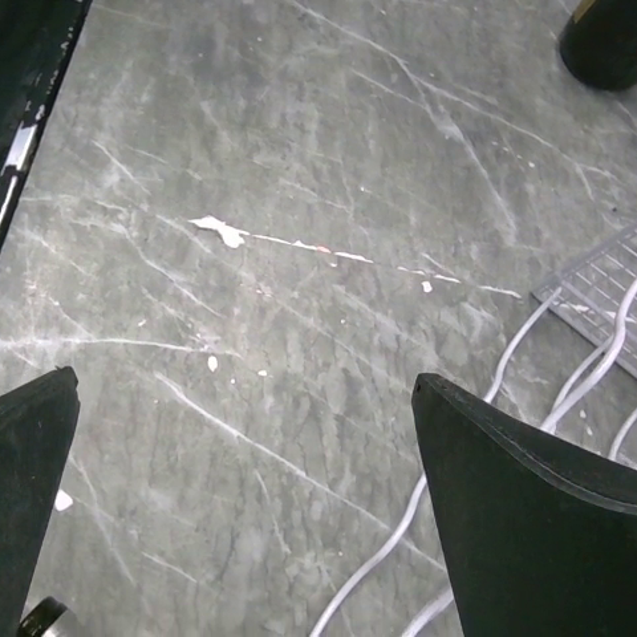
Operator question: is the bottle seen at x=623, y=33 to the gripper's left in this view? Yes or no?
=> No.
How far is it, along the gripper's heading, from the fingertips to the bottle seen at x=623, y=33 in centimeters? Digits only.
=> 31.4
